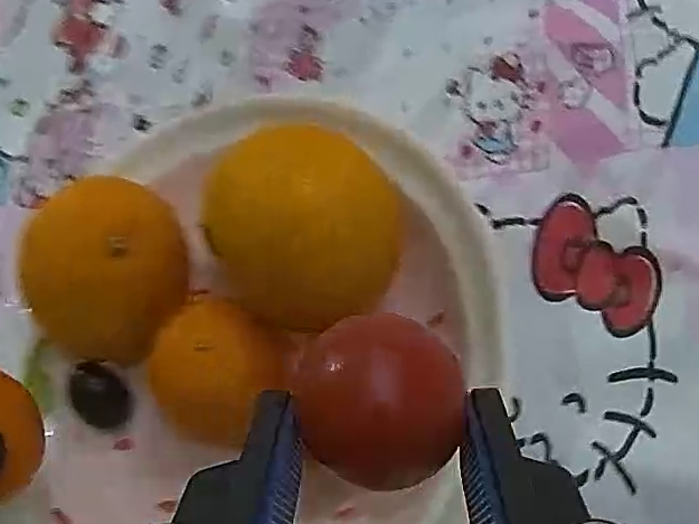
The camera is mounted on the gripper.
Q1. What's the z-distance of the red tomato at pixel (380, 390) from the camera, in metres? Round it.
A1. Estimated at 0.11 metres.

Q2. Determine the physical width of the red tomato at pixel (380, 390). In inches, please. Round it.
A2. I'd put it at 1 inch.

